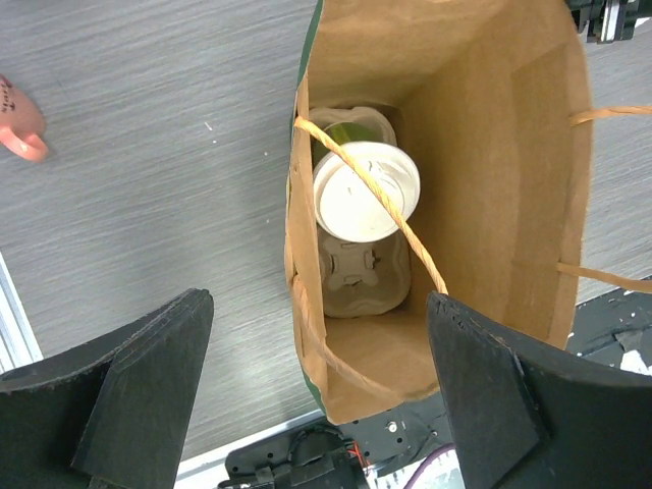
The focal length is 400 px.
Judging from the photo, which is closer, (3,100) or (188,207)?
(3,100)

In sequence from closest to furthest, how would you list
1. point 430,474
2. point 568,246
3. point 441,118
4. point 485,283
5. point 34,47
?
point 568,246, point 485,283, point 441,118, point 34,47, point 430,474

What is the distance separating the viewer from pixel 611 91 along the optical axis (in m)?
0.479

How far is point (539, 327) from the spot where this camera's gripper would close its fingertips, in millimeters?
138

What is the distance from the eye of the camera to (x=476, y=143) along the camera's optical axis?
10.74 inches

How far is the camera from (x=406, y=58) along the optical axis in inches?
10.65

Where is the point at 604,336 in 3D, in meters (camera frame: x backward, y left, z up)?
(-0.484, -0.340, -0.110)

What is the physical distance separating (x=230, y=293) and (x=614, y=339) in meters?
0.465

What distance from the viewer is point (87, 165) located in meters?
0.414

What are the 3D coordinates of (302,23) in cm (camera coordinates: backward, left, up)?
(-43.5, 2.7, 24.4)

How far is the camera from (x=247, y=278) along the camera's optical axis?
1.430ft

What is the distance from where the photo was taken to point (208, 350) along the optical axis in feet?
1.421

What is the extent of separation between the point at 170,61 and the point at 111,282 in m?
0.242

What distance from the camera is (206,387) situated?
1.423ft

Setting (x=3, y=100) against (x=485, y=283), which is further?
(x=3, y=100)

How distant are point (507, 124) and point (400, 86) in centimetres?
12.1

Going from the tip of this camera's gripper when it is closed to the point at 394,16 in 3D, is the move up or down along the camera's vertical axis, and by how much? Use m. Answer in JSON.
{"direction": "up", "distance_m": 0.143}

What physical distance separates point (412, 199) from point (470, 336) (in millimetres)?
221

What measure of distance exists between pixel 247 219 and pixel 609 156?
440 mm

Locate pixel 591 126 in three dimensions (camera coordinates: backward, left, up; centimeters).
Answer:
(-19.0, -12.7, 5.8)

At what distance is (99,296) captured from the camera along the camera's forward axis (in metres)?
0.419

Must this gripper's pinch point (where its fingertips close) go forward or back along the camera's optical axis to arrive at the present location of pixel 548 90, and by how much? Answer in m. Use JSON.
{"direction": "forward", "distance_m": 0.056}

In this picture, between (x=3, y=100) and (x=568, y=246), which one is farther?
(x=3, y=100)

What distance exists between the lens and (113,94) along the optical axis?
415mm

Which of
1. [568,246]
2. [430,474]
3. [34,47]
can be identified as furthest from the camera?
[430,474]

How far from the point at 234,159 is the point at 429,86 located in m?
0.217

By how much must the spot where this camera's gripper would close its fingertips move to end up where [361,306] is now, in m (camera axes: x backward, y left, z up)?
(-0.278, -0.040, -0.045)
